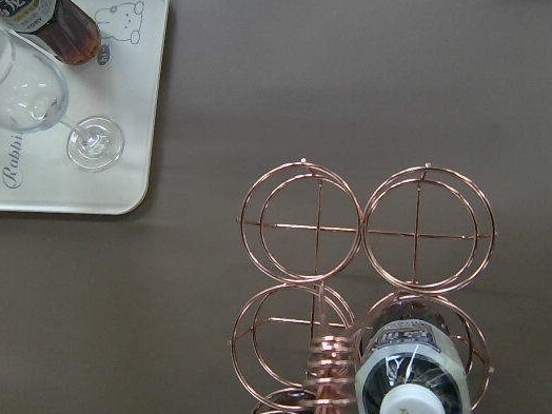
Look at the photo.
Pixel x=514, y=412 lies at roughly 0.457 m from the camera.
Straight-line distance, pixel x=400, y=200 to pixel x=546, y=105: 0.189 m.
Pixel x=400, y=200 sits 0.523 m from the camera.
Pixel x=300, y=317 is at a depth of 0.505 m.
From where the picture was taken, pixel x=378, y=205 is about 0.524 m away.
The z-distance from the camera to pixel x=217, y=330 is 0.512 m.
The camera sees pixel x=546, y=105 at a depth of 0.527 m.
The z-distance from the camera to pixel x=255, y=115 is 0.569 m.
